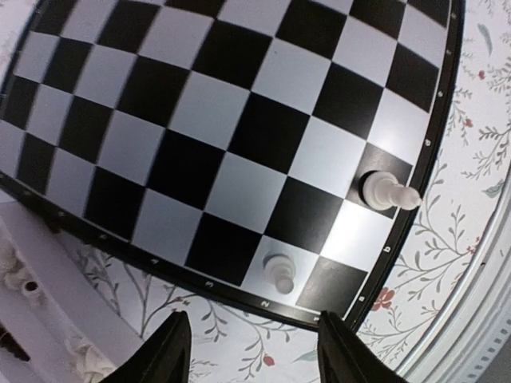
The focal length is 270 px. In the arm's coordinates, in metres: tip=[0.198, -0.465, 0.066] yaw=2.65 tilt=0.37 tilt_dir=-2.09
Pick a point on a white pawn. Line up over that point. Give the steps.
White pawn: at (384, 193)
Going straight down, the gripper lands at: (253, 280)
Offset right in the image ≈ 0.061 m
Offset up in the image ≈ 0.046 m
Image right, in the arm's axes = (cos(yaw), sin(yaw)) = (cos(2.65), sin(2.65)) = (-0.882, 0.472)
Image up, in the arm's axes = (-sin(yaw), cos(yaw)) = (-0.472, -0.882)
Move = offset right · image right + offset up · image up = 0.061 · (-0.882, 0.472) + 0.046 · (-0.472, -0.882) = (-0.076, -0.012) m
New position = tip + move = (0.198, -0.465) + (-0.076, -0.012) = (0.122, -0.477) m
Length of the move = √((-0.076)² + (-0.012)²) = 0.077 m
Lined up before the move (within 0.02 m)? 0.077 ≥ 0.02, so no
